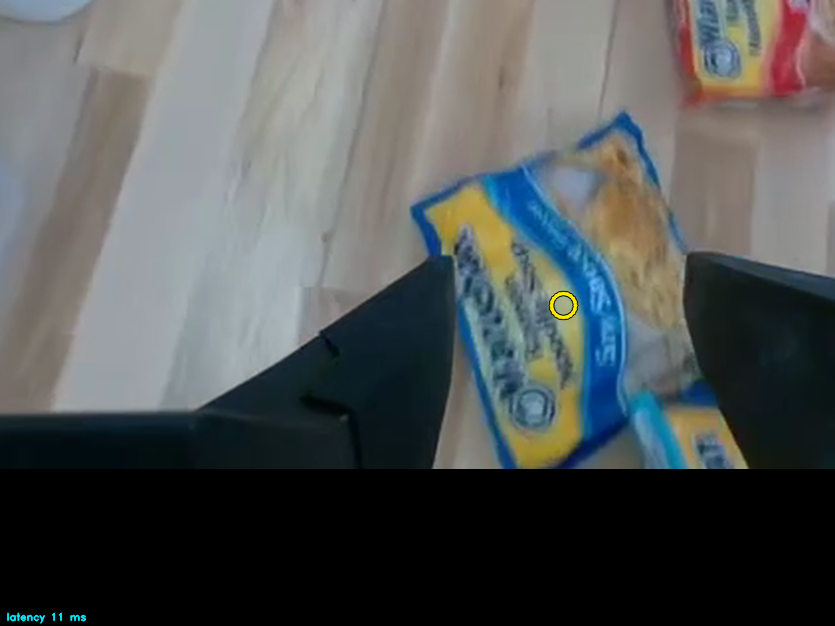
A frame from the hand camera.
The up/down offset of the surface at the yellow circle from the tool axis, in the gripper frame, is 96 millimeters down.
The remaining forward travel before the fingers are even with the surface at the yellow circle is 150 millimeters.
